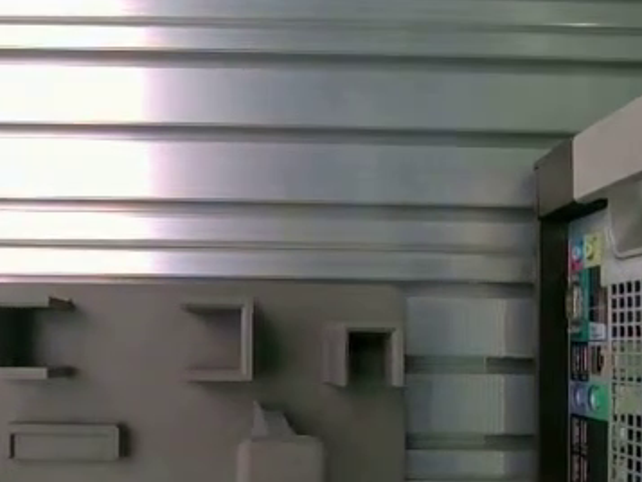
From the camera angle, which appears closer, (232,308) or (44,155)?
(232,308)

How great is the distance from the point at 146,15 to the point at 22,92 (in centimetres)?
7.7

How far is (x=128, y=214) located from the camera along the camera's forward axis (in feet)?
1.211

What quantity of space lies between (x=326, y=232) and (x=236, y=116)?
0.254ft

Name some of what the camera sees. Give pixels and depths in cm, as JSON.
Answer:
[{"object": "fixture", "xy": [148, 405], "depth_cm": 34.9}, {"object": "worktop", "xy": [222, 116], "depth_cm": 38.0}]

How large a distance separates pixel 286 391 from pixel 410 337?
71 mm

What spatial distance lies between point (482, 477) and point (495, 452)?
1.5cm

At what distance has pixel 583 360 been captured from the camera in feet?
1.142

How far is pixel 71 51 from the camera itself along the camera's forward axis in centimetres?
37.8

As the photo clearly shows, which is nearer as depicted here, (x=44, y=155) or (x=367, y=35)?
(x=44, y=155)

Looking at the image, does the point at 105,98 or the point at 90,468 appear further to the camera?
the point at 105,98

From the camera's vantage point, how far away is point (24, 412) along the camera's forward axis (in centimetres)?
34.2

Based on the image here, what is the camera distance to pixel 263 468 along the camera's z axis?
21.6cm

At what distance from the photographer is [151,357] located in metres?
0.353

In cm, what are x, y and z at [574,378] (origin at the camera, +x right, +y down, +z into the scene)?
(12.3, 6.7, 35.4)

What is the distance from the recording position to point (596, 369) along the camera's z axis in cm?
33.6

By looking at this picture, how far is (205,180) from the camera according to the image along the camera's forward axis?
1.230 feet

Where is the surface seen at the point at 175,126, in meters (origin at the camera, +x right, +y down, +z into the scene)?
(-0.077, -0.060, 0.377)
